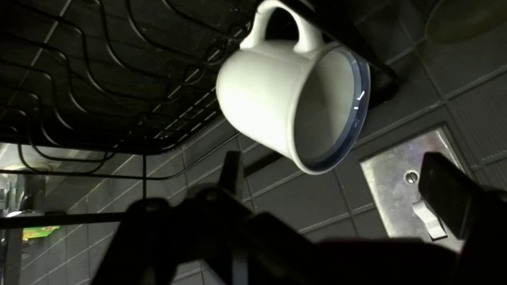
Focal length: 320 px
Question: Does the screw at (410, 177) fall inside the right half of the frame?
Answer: yes

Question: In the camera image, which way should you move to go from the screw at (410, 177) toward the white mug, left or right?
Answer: left

